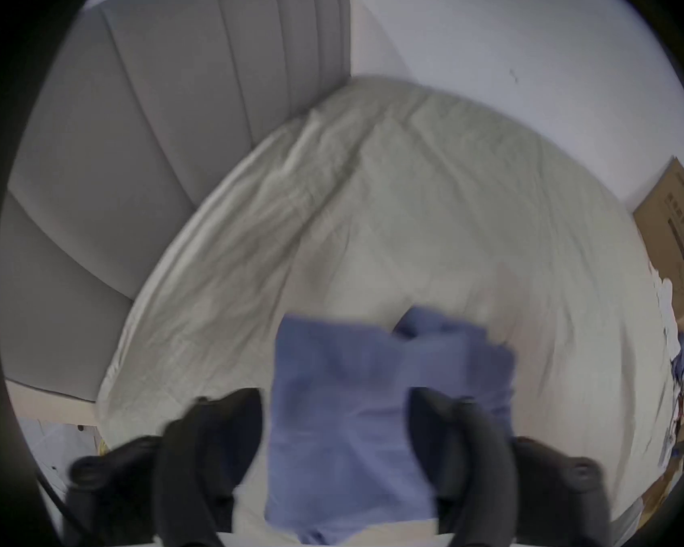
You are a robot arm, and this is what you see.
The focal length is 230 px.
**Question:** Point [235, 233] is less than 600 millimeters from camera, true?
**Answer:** yes

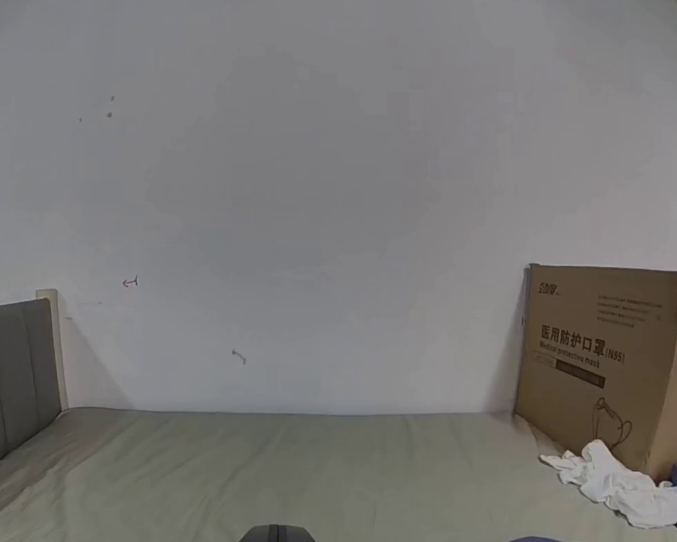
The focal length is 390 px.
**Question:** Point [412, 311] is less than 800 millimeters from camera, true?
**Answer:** no

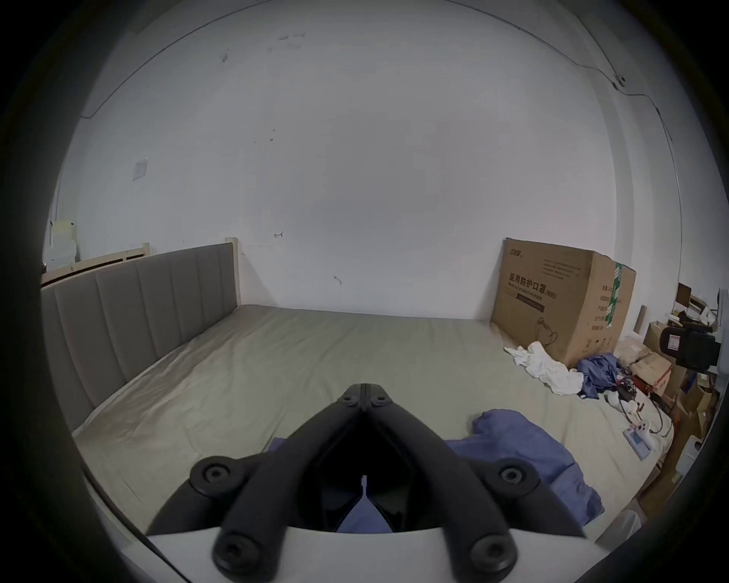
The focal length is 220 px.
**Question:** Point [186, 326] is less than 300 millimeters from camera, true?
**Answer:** no

